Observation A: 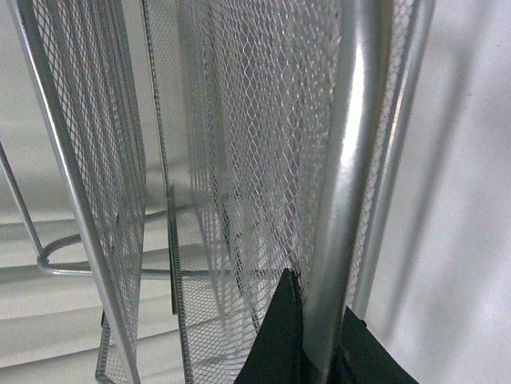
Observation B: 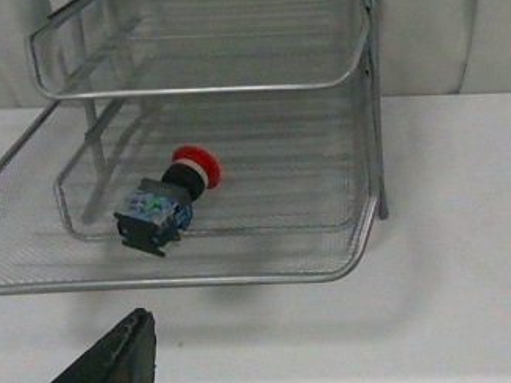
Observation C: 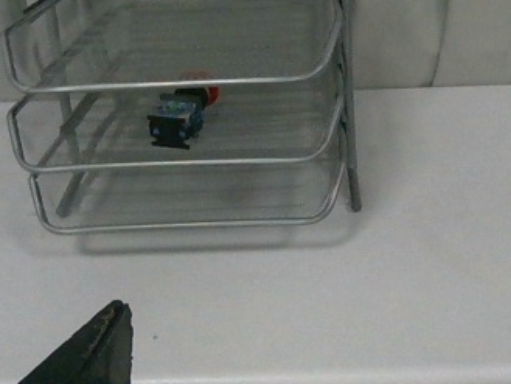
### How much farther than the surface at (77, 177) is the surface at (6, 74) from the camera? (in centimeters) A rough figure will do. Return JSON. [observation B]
{"estimate_cm": 21}

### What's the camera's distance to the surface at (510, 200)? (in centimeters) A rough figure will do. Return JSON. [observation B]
{"estimate_cm": 55}

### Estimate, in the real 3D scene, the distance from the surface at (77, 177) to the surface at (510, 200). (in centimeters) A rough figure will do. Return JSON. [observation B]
{"estimate_cm": 39}

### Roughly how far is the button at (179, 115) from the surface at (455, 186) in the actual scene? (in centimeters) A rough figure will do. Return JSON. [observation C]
{"estimate_cm": 26}

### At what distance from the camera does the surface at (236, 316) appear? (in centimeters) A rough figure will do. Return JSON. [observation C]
{"estimate_cm": 46}

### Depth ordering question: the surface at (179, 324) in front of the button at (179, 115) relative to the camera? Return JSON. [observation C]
{"estimate": true}

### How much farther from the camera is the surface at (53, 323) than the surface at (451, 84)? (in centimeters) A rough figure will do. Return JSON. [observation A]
{"estimate_cm": 36}

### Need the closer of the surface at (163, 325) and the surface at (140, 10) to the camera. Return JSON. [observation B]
{"estimate": "surface at (163, 325)"}

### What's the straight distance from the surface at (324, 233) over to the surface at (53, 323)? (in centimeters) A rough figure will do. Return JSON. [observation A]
{"estimate_cm": 58}

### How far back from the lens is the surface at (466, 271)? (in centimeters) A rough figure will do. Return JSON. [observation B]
{"estimate_cm": 48}

